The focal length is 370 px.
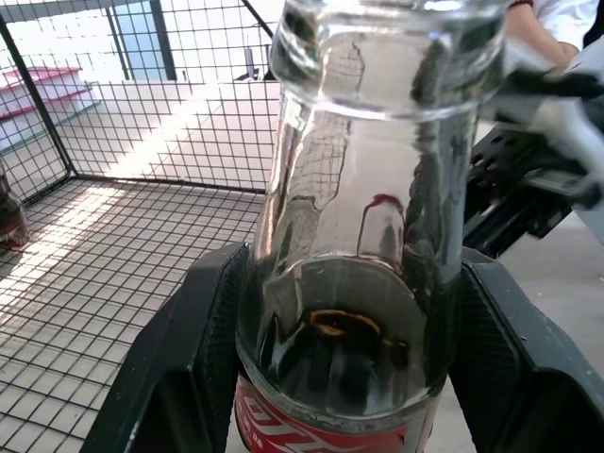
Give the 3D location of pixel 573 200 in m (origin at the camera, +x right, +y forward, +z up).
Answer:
(0.112, 0.153, 0.011)

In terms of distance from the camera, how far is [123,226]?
318 mm

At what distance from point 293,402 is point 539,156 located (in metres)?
0.151

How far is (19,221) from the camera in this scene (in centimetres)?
29.6

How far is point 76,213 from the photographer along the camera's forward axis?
0.340 m

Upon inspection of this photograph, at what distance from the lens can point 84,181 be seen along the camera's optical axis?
39.1 cm

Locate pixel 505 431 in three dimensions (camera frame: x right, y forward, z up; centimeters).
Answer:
(3.4, 6.3, -3.5)

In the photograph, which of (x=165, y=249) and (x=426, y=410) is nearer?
(x=426, y=410)

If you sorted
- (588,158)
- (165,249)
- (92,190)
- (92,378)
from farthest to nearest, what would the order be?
(92,190) > (165,249) > (92,378) > (588,158)

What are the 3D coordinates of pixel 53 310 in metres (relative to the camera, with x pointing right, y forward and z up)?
(-0.164, 0.243, -0.054)

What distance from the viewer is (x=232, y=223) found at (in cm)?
31.0

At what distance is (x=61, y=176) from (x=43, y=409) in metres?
0.277

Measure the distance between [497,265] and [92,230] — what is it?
1.067 feet

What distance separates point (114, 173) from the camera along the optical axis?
1.302ft

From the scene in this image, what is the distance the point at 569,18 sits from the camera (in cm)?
81.5

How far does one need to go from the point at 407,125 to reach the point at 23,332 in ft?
0.871

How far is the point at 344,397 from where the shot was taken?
68 millimetres

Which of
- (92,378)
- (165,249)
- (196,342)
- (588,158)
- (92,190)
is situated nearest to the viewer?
(196,342)

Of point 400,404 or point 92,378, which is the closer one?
point 400,404

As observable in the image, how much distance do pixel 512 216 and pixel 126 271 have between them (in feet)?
0.813

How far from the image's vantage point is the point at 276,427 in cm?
7.3

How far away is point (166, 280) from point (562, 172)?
9.32 inches

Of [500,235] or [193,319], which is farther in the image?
[500,235]
